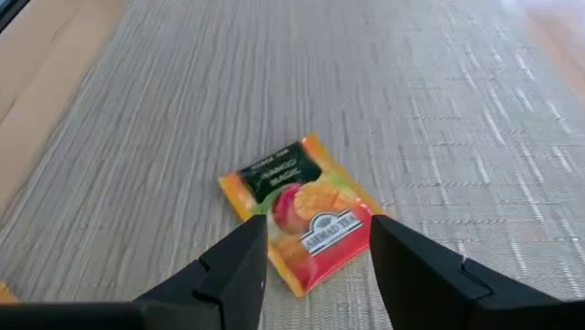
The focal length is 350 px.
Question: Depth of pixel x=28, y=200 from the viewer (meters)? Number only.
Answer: 0.189

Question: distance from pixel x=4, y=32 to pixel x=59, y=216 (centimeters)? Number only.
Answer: 21.8

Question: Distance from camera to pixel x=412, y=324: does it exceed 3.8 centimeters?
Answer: Yes.

